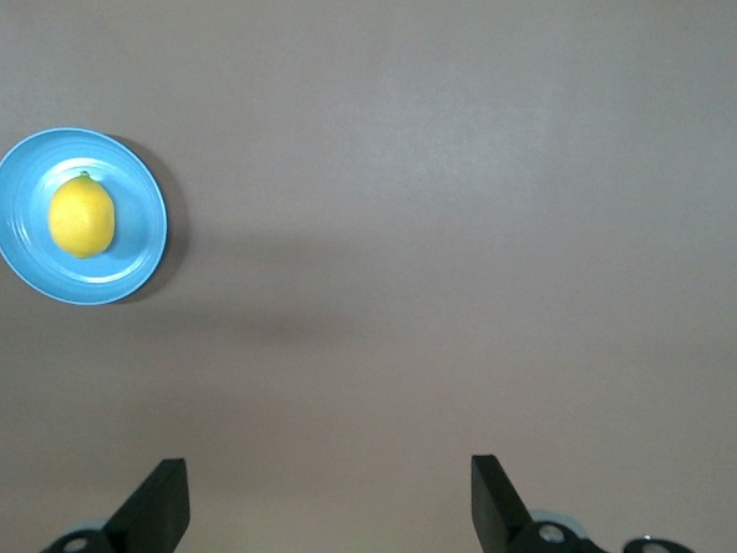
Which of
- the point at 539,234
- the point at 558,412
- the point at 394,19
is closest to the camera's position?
the point at 394,19

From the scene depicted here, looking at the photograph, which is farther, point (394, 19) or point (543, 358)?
point (543, 358)

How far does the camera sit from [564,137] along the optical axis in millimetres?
550

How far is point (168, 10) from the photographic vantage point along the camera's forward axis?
51.9 cm

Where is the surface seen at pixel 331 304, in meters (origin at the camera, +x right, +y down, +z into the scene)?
(-0.044, 0.034, 0.582)

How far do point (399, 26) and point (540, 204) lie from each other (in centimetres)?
25.4

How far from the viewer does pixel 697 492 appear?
637 mm

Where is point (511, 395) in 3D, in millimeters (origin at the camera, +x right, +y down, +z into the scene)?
(180, 151, 608)

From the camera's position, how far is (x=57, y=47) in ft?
1.72

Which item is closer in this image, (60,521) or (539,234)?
(539,234)

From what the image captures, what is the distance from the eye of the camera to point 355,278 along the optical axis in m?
0.58

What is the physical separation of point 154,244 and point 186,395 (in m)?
0.19

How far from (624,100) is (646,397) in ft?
1.20

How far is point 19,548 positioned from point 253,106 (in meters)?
0.67

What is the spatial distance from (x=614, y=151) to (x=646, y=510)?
1.561 ft

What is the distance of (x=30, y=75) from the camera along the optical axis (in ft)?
1.74

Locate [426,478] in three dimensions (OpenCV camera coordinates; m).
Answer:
(0.076, 0.266, 0.627)

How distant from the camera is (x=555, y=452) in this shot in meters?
0.62

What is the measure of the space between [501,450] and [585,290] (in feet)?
0.76

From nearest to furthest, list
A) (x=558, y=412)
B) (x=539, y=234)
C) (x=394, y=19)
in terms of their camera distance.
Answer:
(x=394, y=19), (x=539, y=234), (x=558, y=412)

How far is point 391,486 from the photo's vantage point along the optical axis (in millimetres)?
628

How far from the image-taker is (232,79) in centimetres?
53.3
